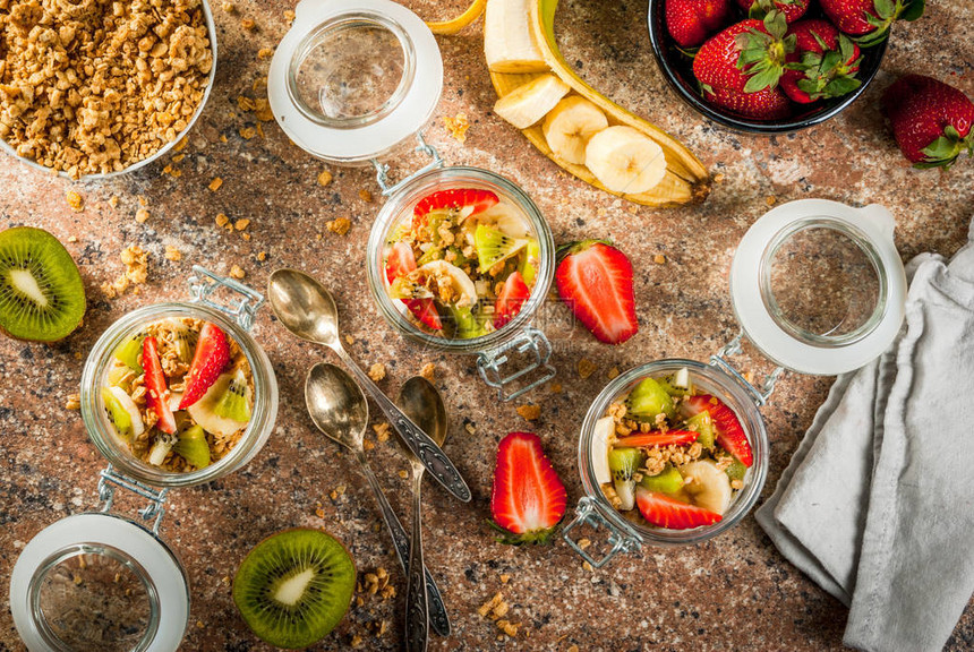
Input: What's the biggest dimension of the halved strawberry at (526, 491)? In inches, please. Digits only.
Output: 2.0
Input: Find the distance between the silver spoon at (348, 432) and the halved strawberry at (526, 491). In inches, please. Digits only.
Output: 3.4
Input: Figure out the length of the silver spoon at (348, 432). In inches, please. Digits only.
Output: 5.4
